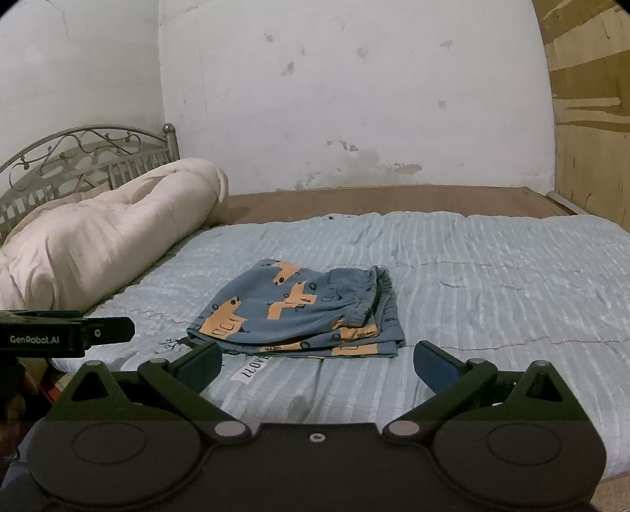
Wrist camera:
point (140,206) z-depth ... 69.6 cm.
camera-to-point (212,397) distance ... 23.7 cm.
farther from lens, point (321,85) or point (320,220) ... Point (321,85).
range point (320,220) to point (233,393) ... 57.7 cm.
